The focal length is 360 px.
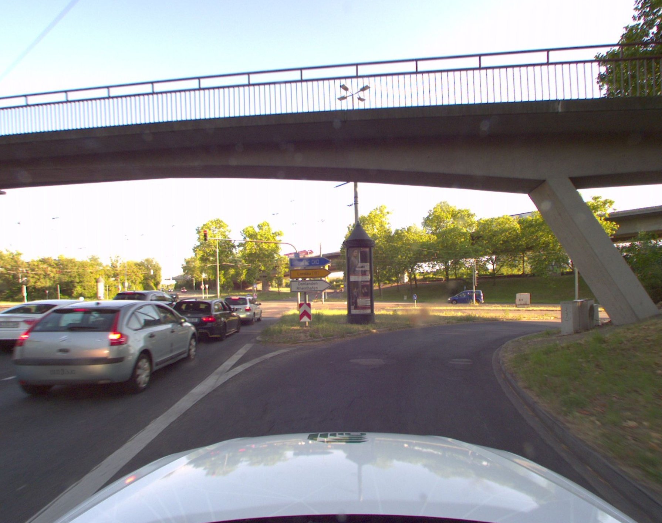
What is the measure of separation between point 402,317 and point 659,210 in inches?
2420

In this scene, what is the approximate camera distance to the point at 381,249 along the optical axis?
214ft

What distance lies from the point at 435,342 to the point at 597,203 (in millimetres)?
55218

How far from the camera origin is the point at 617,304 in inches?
380

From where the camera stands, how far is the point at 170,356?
6914mm

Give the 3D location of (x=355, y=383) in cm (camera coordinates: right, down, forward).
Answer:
(45, 223, 646)

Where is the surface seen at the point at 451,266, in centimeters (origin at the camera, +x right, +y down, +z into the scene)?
(2222, 103, 6638)

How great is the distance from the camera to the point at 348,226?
7065cm

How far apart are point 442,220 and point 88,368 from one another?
2811 inches

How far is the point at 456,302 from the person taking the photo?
4477cm

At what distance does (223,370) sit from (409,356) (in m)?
4.96

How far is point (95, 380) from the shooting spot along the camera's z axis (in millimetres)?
5059

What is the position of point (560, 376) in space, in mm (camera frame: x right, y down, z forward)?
(3804, 1891, 5799)

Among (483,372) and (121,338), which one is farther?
(483,372)

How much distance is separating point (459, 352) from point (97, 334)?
9.01 metres

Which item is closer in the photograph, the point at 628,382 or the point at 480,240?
the point at 628,382

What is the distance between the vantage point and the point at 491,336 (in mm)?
15011

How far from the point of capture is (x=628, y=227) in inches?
2545

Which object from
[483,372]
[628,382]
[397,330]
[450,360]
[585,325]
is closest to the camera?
[628,382]

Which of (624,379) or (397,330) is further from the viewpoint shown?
(397,330)

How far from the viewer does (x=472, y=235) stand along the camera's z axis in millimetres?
70845

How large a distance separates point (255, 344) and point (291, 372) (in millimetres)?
4183

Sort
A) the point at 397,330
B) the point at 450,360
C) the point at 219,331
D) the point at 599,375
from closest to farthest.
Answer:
1. the point at 599,375
2. the point at 450,360
3. the point at 219,331
4. the point at 397,330
